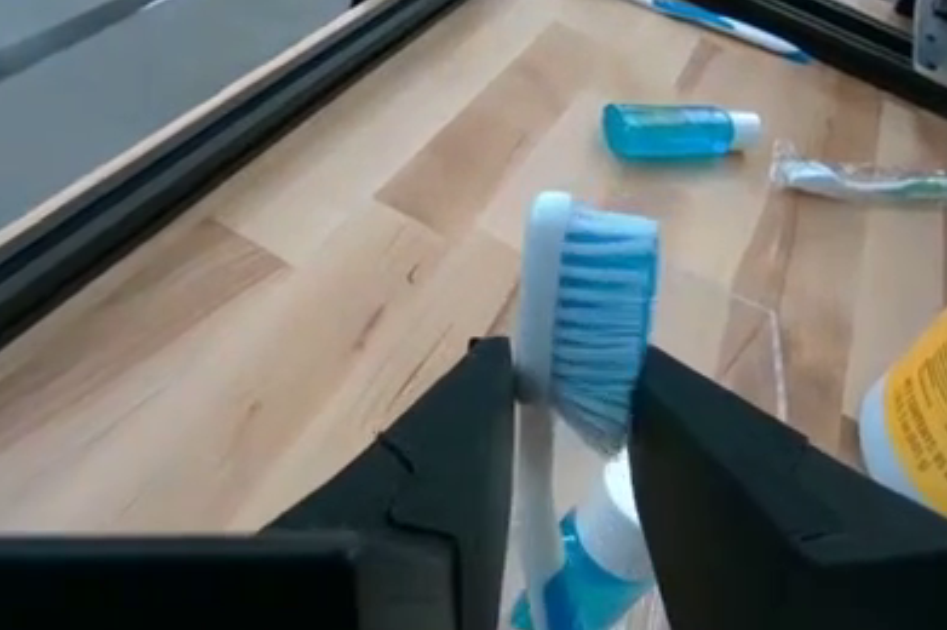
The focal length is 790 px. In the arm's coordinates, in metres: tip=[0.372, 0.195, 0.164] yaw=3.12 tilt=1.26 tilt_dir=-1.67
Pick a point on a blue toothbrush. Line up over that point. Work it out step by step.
Blue toothbrush: at (594, 308)
Where the gripper would land: (571, 374)
Offset right in the picture ≈ -0.001 m
Offset up in the picture ≈ 0.000 m
Picture right, in the arm's axes = (cos(yaw), sin(yaw)) = (cos(3.12), sin(3.12)) = (-1.000, 0.022)
Picture up, in the arm's axes = (-sin(yaw), cos(yaw)) = (-0.022, -1.000)
Move = offset right · picture right + offset up · picture up = -0.001 · (-1.000, 0.022) + 0.000 · (-0.022, -1.000) = (0.001, 0.000) m
New position = tip + move = (0.372, 0.195) + (0.001, 0.000) = (0.373, 0.195) m
Distance to move = √(0.001² + 0.000²) = 0.001 m
Already lined up (within 0.02 m)? 0.001 < 0.02, so yes
